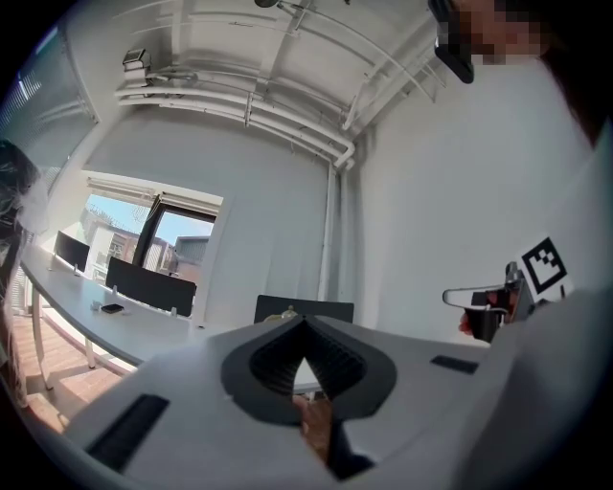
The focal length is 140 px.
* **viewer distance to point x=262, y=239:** 4.1 feet
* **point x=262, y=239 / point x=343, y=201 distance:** 3.6 feet
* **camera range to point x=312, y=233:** 4.9 feet
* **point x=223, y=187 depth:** 3.9 feet
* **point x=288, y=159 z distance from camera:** 5.2 feet
